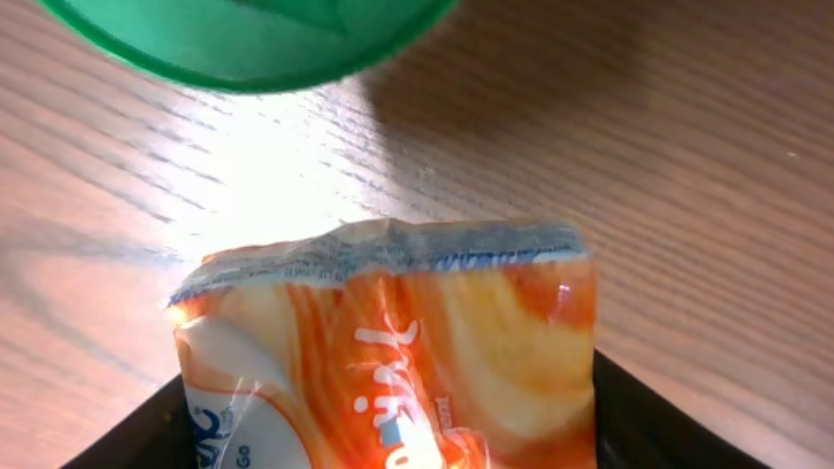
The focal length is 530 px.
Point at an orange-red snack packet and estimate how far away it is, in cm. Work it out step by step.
Pixel: (384, 337)
Endpoints: (179, 356), (591, 356)
Size in the image = 591 - 179 = 412 px
Actual size ~ 5.4 cm
Distance from the camera = focal length * actual size / size in the image = 530 * 5.4 / 412 = 6.9 cm
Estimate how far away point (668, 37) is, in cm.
13.6
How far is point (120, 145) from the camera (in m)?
0.165
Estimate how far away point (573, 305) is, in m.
0.067
